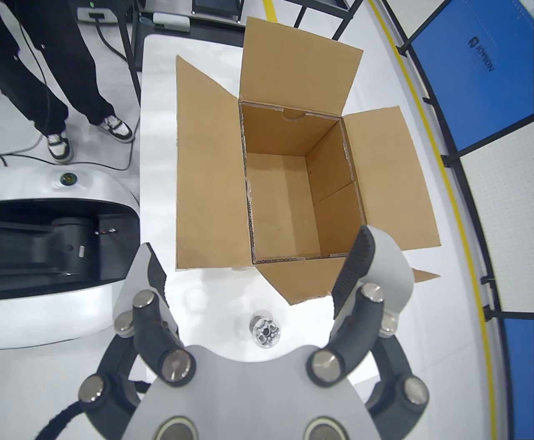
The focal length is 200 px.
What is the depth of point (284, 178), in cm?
53.8
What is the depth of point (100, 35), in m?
1.111
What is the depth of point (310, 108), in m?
0.410
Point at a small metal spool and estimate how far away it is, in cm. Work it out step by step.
Location: (265, 330)
Edge pixels: (250, 331), (280, 331)
Apparent size = 280 - 250 = 30 px
True size: about 6.0 cm
Distance from the camera = focal length * true size / apparent size = 200 * 6.0 / 30 = 40.0 cm
